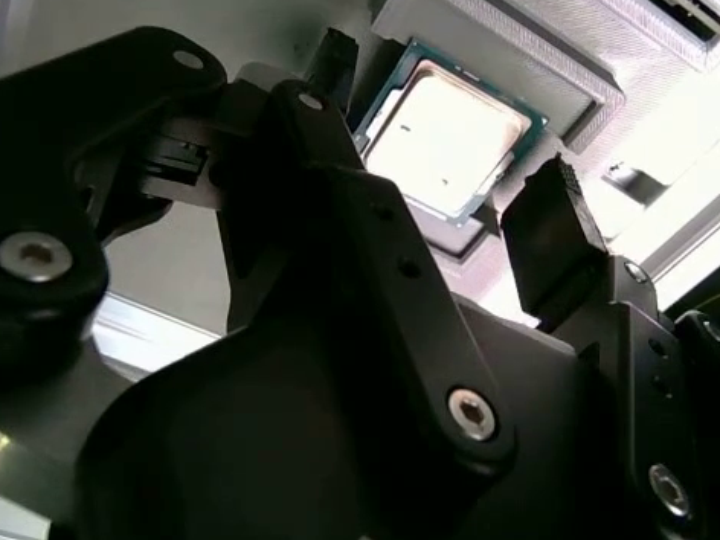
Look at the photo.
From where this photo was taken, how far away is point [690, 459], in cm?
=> 8.0
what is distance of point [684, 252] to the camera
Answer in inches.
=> 7.2
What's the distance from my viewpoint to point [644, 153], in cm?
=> 16.2
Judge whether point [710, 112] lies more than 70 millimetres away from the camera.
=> yes
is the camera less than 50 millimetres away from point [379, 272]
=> no
